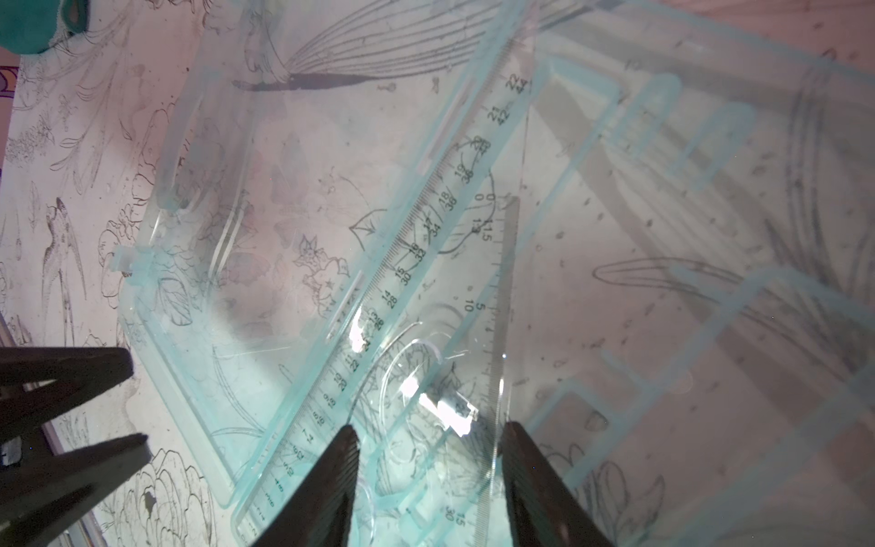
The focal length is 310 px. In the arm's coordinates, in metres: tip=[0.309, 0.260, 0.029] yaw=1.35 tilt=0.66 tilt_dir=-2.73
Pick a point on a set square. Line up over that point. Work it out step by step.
Set square: pixel (503, 284)
Where the gripper would land: (455, 417)
Gap right in the picture ≈ 0.018 m
Gap up in the picture ≈ 0.046 m
Picture right, in the arm's axes = (cos(yaw), sin(yaw)) = (cos(1.35), sin(1.35)) = (0.219, 0.976)
Picture up, in the arm's axes = (-sin(yaw), cos(yaw)) = (-0.976, 0.219)
Move = gap right × picture right + gap up × picture up = 0.018 × (0.219, 0.976) + 0.046 × (-0.976, 0.219) = (-0.041, 0.028) m
Target = tip + move = (0.309, 0.260) + (-0.041, 0.028) = (0.268, 0.288) m
Distance to move = √((-0.041)² + 0.028²) = 0.050 m
Lined up to begin with (within 0.02 m)? 0.050 ≥ 0.02, so no
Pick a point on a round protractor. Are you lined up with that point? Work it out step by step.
Round protractor: pixel (401, 379)
Where the gripper would land: (455, 417)
Gap right in the picture ≈ -0.024 m
Gap up in the picture ≈ 0.010 m
Picture right, in the arm's axes = (cos(yaw), sin(yaw)) = (cos(1.35), sin(1.35)) = (0.219, 0.976)
Picture up, in the arm's axes = (-sin(yaw), cos(yaw)) = (-0.976, 0.219)
Move = gap right × picture right + gap up × picture up = -0.024 × (0.219, 0.976) + 0.010 × (-0.976, 0.219) = (-0.015, -0.021) m
Target = tip + move = (0.309, 0.260) + (-0.015, -0.021) = (0.294, 0.239) m
Distance to move = √((-0.015)² + (-0.021)²) = 0.026 m
Lined up (within 0.02 m)? 0.026 ≥ 0.02, so no
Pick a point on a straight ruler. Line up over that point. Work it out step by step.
Straight ruler: pixel (426, 222)
Where the gripper would land: (455, 417)
Gap right in the picture ≈ -0.011 m
Gap up in the picture ≈ 0.068 m
Picture right, in the arm's axes = (cos(yaw), sin(yaw)) = (cos(1.35), sin(1.35)) = (0.219, 0.976)
Picture up, in the arm's axes = (-sin(yaw), cos(yaw)) = (-0.976, 0.219)
Move = gap right × picture right + gap up × picture up = -0.011 × (0.219, 0.976) + 0.068 × (-0.976, 0.219) = (-0.069, 0.004) m
Target = tip + move = (0.309, 0.260) + (-0.069, 0.004) = (0.240, 0.264) m
Distance to move = √((-0.069)² + 0.004²) = 0.069 m
Lined up to begin with (within 0.02 m)? 0.069 ≥ 0.02, so no
